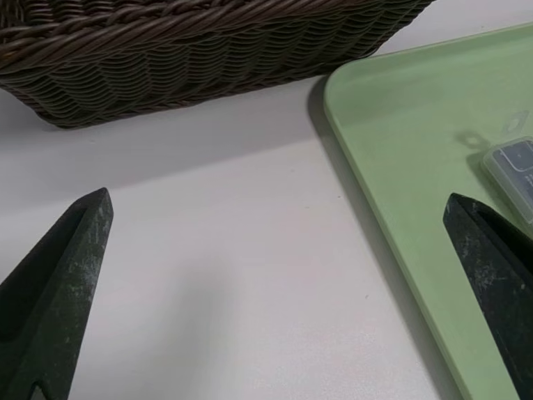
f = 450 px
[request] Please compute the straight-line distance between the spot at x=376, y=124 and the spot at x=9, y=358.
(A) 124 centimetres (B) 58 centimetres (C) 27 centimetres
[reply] C
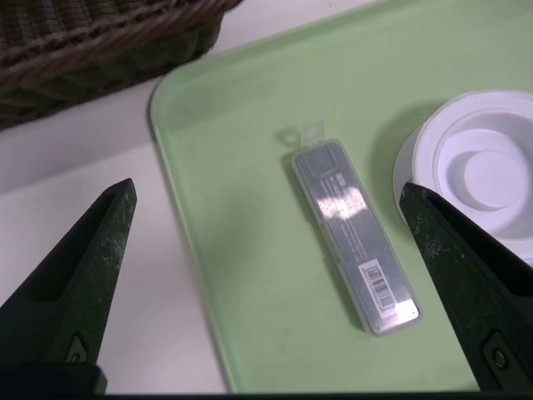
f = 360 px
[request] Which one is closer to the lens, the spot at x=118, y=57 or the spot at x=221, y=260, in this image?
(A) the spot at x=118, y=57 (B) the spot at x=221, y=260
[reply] A
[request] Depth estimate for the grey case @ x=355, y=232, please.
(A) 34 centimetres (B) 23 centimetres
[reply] B
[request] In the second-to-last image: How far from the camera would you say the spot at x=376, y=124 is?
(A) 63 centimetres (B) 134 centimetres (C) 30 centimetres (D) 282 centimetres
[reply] C
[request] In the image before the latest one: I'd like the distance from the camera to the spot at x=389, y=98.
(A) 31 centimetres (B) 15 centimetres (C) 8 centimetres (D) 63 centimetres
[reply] A
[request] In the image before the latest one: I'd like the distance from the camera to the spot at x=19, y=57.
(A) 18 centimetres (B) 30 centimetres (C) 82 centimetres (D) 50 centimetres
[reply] A
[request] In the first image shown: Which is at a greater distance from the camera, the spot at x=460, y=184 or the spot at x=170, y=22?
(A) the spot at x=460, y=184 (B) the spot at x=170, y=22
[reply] A
